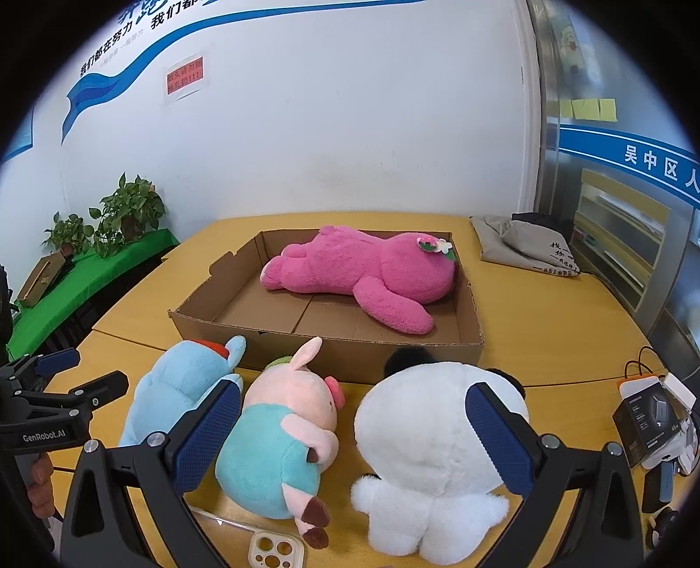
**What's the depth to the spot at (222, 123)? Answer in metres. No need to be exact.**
Approximately 0.85 m.

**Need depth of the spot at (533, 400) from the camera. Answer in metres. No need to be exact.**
Its depth is about 0.29 m.

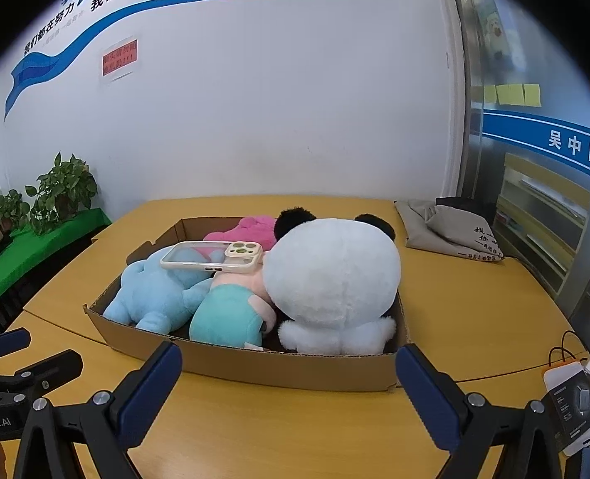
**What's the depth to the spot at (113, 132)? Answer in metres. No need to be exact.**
Approximately 0.93 m.

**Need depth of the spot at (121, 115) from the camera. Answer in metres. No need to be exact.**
Its depth is about 0.89 m.

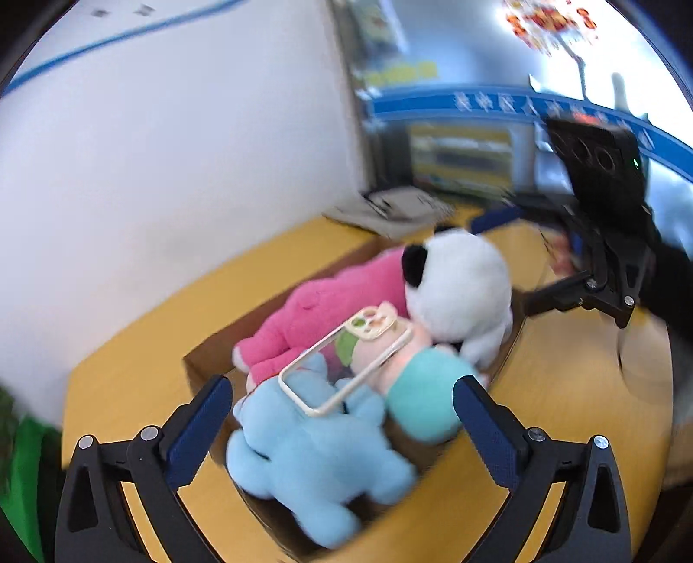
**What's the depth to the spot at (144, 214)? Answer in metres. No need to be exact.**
Approximately 0.57 m.

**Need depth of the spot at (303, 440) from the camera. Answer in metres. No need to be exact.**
Its depth is about 0.23 m.

